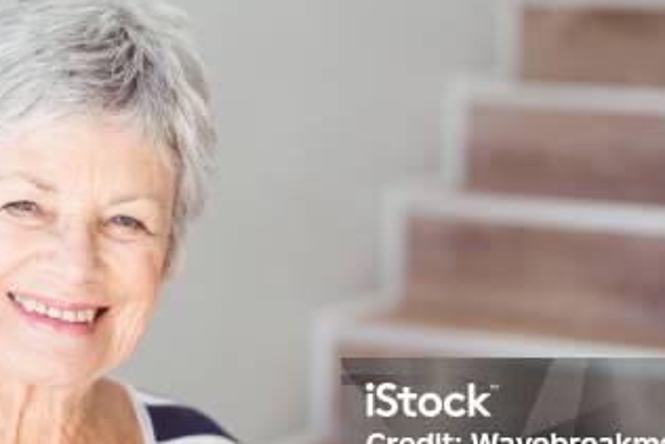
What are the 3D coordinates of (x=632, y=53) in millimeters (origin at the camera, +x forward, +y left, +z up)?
(3359, -645, 362)

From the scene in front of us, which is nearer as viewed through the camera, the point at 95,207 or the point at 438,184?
the point at 95,207

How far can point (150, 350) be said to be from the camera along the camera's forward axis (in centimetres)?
232

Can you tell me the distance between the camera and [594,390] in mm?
2327

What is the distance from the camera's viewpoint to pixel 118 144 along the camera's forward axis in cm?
117

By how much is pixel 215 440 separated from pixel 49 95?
0.43 meters

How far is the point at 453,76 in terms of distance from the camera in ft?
10.8

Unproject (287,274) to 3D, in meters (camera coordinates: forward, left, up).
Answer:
(2.75, 0.08, -0.09)

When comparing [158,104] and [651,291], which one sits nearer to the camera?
[158,104]

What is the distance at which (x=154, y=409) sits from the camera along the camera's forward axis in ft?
4.69

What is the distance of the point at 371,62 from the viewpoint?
9.69ft

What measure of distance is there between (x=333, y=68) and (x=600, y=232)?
22.6 inches

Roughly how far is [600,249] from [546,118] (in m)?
0.38

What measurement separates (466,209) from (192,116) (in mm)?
1779

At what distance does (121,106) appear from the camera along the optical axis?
1.16 metres

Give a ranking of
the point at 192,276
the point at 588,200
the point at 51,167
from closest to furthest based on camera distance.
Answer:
the point at 51,167, the point at 192,276, the point at 588,200

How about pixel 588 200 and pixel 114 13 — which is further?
pixel 588 200

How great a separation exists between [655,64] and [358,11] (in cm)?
79

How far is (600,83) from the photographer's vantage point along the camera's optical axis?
339 cm

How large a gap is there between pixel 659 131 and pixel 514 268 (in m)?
0.39

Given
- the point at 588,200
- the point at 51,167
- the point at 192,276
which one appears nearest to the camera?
the point at 51,167

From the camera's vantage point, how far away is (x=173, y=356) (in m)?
2.39

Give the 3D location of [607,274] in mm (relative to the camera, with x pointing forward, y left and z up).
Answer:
(2828, -501, -97)
